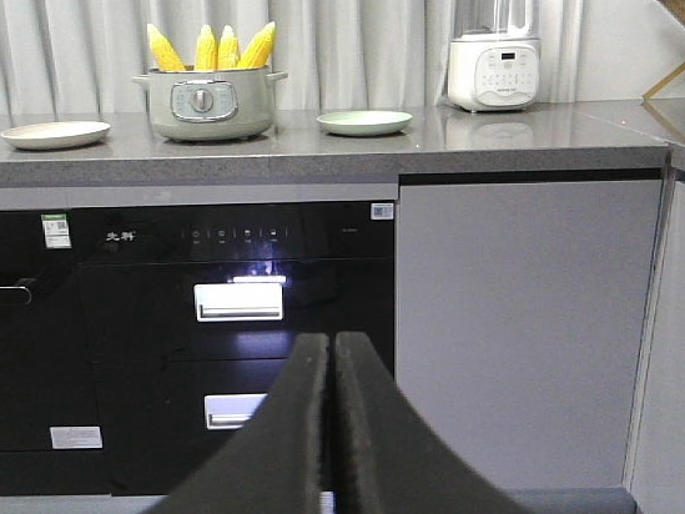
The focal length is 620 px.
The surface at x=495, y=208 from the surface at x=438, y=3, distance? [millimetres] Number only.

728

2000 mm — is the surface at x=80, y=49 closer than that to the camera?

yes

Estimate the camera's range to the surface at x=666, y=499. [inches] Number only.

45.0

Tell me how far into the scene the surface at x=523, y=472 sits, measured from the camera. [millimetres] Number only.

1331

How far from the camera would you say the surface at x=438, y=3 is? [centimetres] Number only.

156.2

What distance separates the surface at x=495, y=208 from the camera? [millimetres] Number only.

1103

